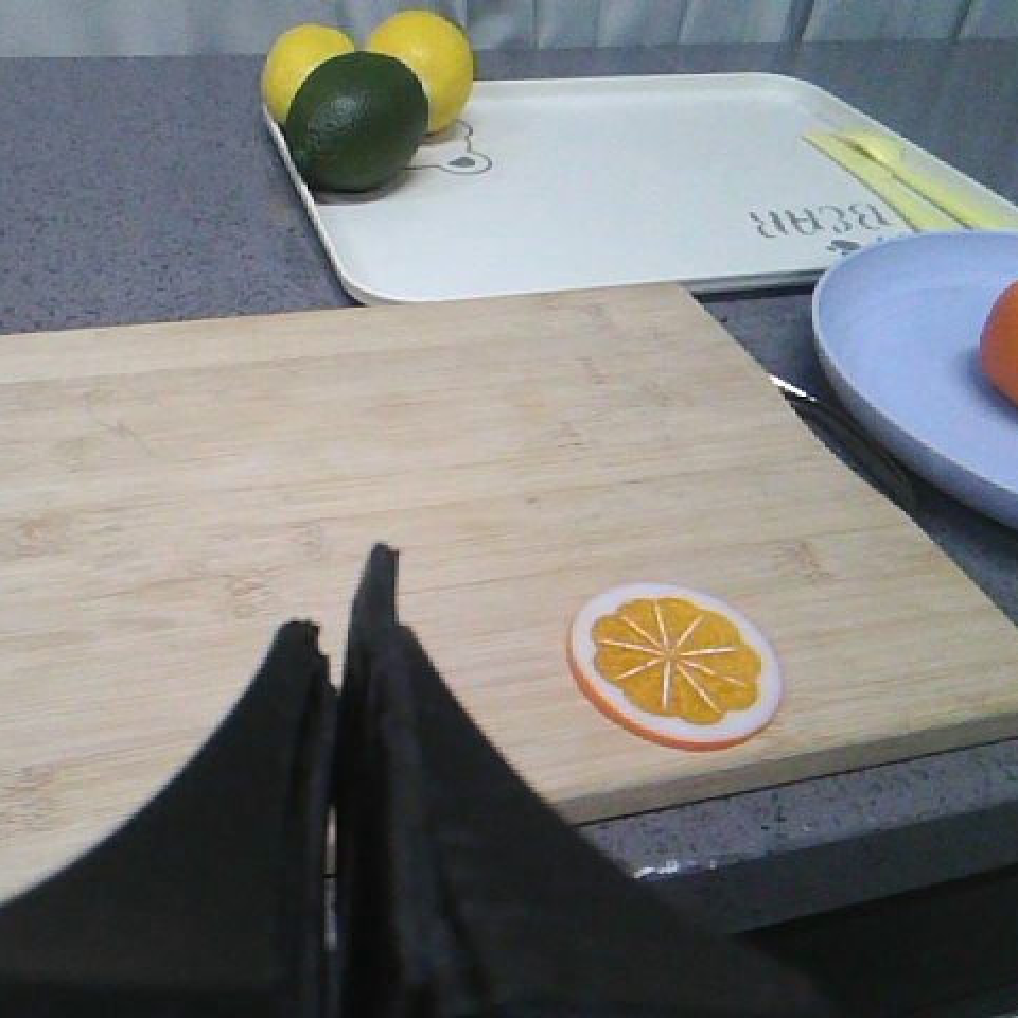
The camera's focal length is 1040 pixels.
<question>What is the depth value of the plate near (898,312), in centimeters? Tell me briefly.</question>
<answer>Looks like 47.7cm.</answer>
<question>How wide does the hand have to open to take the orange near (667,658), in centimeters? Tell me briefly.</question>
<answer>roughly 5.7cm</answer>
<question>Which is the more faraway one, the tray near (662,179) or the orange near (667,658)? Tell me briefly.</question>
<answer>The tray is deeper.</answer>
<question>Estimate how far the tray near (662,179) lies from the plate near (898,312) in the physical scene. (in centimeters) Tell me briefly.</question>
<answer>The distance is about 16.9cm.</answer>
